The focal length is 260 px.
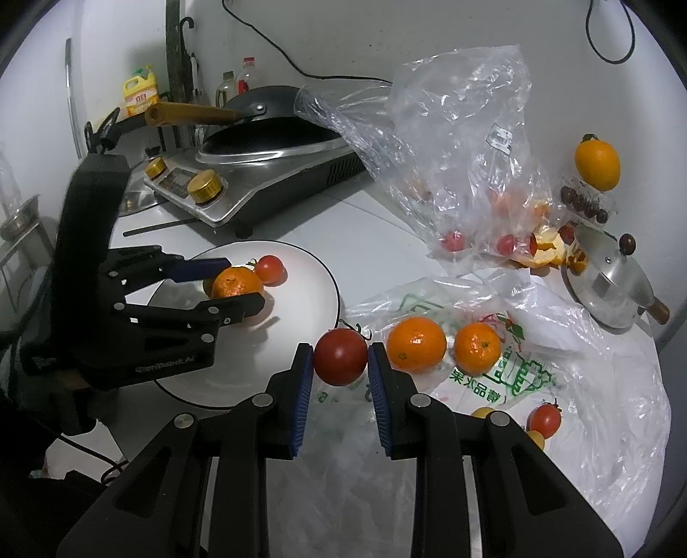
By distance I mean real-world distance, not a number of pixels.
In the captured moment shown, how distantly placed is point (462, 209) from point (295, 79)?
0.61m

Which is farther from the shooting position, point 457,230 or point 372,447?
point 457,230

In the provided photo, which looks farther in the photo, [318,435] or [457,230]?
[457,230]

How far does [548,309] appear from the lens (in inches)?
5.89

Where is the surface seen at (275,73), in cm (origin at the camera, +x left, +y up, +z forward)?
(18.3, 59.2, 57.1)

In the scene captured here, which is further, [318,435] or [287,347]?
[287,347]

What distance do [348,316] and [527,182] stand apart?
0.27 m

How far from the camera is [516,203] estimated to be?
25.3cm

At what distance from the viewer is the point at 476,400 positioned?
0.564 feet

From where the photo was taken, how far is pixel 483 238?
0.27m

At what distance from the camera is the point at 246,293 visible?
0.604 ft

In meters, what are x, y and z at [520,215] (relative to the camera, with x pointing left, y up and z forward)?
(-0.216, 0.078, 0.257)

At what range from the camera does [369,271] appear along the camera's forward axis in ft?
0.92

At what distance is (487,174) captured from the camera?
25.4 cm

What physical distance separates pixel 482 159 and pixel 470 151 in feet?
0.06

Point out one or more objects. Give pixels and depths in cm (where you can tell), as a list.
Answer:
- plastic bag [558,386]
- yellow-orange fruit [597,165]
- dark red tomato [340,356]: 11.3 cm
- pot lid [610,288]
- plate [292,315]: 22.6 cm

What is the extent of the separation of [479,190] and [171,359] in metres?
0.31

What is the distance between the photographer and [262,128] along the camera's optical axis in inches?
14.71
